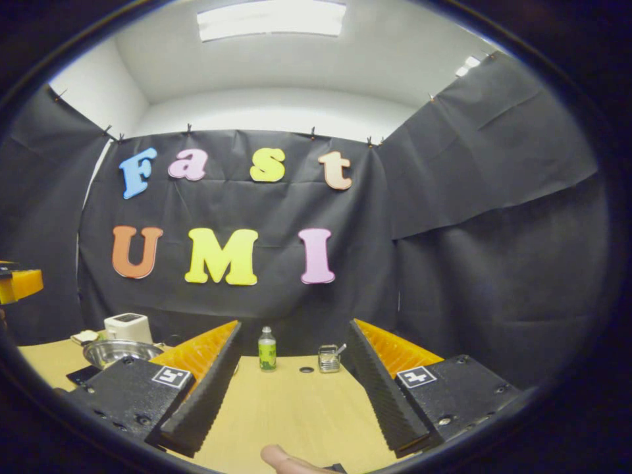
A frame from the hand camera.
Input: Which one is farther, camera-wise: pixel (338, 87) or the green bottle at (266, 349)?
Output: pixel (338, 87)
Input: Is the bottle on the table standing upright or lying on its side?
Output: The bottle is standing upright.
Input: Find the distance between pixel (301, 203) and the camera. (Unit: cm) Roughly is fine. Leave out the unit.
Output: 113
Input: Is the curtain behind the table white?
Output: No, the curtain is black.
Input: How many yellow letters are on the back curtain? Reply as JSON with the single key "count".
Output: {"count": 2}
